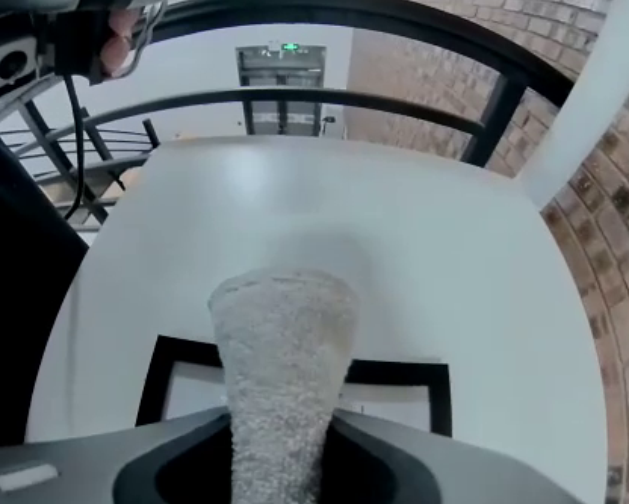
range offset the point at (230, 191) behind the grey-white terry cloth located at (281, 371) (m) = 0.150
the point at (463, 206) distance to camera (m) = 0.262
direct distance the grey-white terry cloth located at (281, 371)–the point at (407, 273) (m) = 0.146
